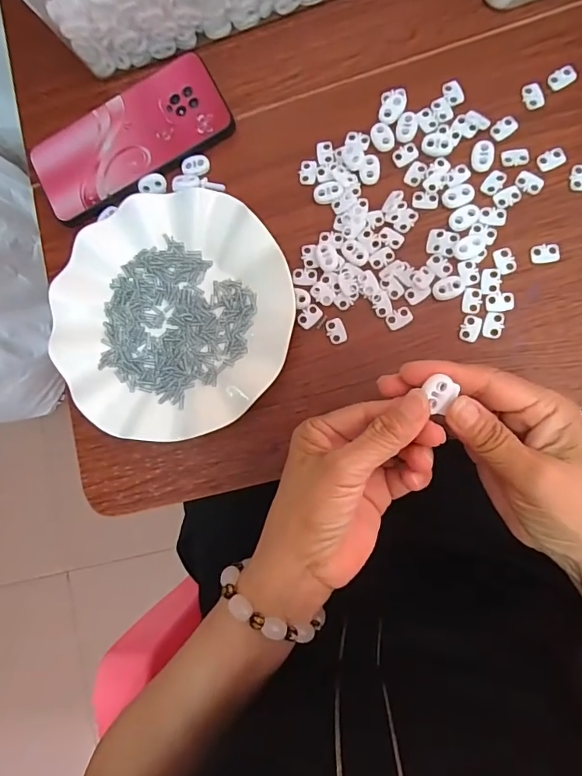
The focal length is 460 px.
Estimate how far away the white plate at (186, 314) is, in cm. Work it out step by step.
Opposite edges: (172, 192), (171, 442)
True span ~ 18.9 cm
Span in pixels = sqrt((172 - 171)**2 + (442 - 192)**2) = 250 px
Depth = focal length * true span / span in pixels = 460 * 18.9 / 250 = 34.8 cm
